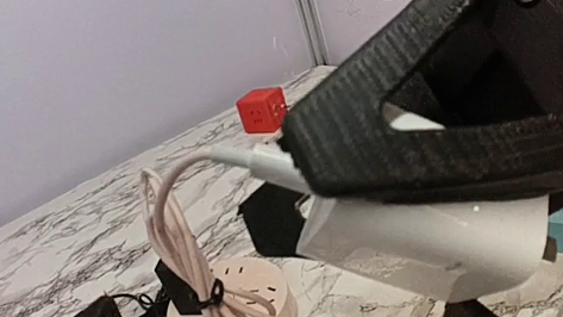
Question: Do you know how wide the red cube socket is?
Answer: around 3.0 inches

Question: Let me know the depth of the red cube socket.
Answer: around 25.6 inches

